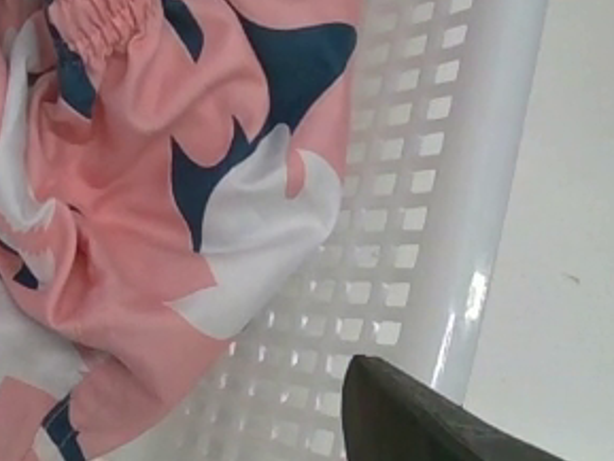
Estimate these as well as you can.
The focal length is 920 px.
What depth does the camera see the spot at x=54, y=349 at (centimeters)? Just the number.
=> 24.6
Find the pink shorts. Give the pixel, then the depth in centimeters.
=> x=71, y=173, 26.1 centimeters
